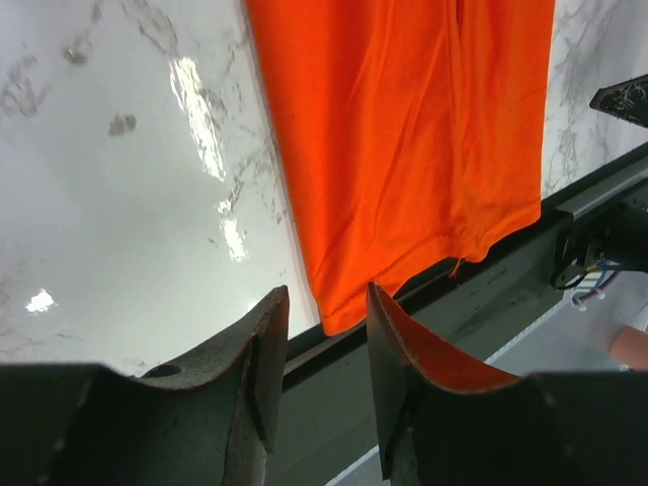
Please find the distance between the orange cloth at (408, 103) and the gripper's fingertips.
4.9 inches
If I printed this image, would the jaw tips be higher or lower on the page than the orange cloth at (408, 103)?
lower
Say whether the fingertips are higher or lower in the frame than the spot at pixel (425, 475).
higher
